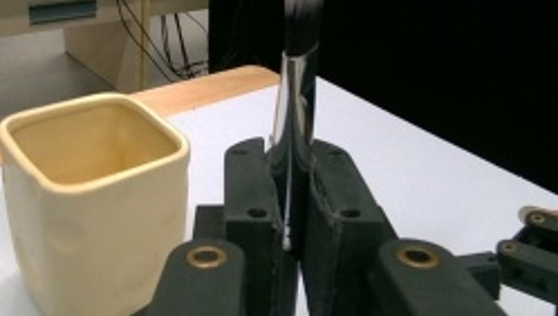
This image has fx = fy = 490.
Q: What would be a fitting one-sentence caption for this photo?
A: A black robotic gripper holds a brush upright beside a cream-coloured container on a white table.
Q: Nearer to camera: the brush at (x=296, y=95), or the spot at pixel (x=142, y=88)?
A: brush at (x=296, y=95)
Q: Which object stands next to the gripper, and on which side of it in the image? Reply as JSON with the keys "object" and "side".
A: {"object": "cream container", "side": "left"}
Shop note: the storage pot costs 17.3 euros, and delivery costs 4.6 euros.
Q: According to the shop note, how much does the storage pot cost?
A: The storage pot costs 17.3 euros.
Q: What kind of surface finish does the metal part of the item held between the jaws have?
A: It has a smooth, shiny finish that reflects the light.
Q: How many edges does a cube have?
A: A cube has 12 edges.
